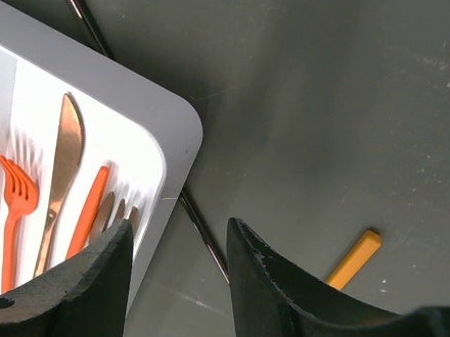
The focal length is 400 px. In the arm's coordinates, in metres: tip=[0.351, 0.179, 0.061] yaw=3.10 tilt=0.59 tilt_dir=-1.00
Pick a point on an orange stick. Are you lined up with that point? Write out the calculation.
Orange stick: at (88, 215)
Going straight down, the gripper lands at: (215, 180)
Error right in the picture ≈ -0.067 m
Error up in the picture ≈ -0.028 m
Picture right, in the arm's axes = (cos(yaw), sin(yaw)) = (cos(3.10), sin(3.10)) = (-0.999, 0.042)
Picture up, in the arm's axes = (-sin(yaw), cos(yaw)) = (-0.042, -0.999)
Move = error right * picture right + error up * picture up = -0.067 * (-0.999, 0.042) + (-0.028) * (-0.042, -0.999) = (0.068, 0.025) m
New position = tip + move = (0.351, 0.179) + (0.068, 0.025) = (0.419, 0.204) m
Length of the move = sqrt(0.068^2 + 0.025^2) = 0.072 m
Lined up (within 0.02 m)? 0.072 >= 0.02, so no
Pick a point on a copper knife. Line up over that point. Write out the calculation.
Copper knife: at (70, 146)
Going straight down, the gripper lands at: (215, 180)
Error right in the picture ≈ -0.075 m
Error up in the picture ≈ 0.010 m
Picture right, in the arm's axes = (cos(yaw), sin(yaw)) = (cos(3.10), sin(3.10)) = (-0.999, 0.042)
Picture up, in the arm's axes = (-sin(yaw), cos(yaw)) = (-0.042, -0.999)
Move = error right * picture right + error up * picture up = -0.075 * (-0.999, 0.042) + 0.010 * (-0.042, -0.999) = (0.075, -0.013) m
New position = tip + move = (0.351, 0.179) + (0.075, -0.013) = (0.426, 0.166) m
Length of the move = sqrt(0.075^2 + (-0.013)^2) = 0.076 m
Lined up before moving (within 0.02 m)? 0.076 >= 0.02, so no
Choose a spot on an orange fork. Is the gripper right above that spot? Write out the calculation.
Orange fork: at (19, 194)
Going straight down, the gripper lands at: (215, 180)
Error right in the picture ≈ -0.116 m
Error up in the picture ≈ -0.026 m
Picture right, in the arm's axes = (cos(yaw), sin(yaw)) = (cos(3.10), sin(3.10)) = (-0.999, 0.042)
Picture up, in the arm's axes = (-sin(yaw), cos(yaw)) = (-0.042, -0.999)
Move = error right * picture right + error up * picture up = -0.116 * (-0.999, 0.042) + (-0.026) * (-0.042, -0.999) = (0.117, 0.021) m
New position = tip + move = (0.351, 0.179) + (0.117, 0.021) = (0.468, 0.200) m
Length of the move = sqrt(0.117^2 + 0.021^2) = 0.119 m
Lined up (within 0.02 m)? 0.119 >= 0.02, so no
